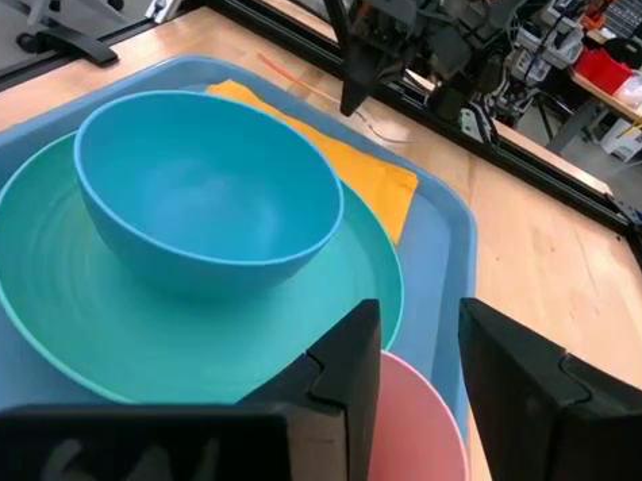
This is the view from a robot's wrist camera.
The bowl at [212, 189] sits 0.242 metres from the gripper's fingertips.
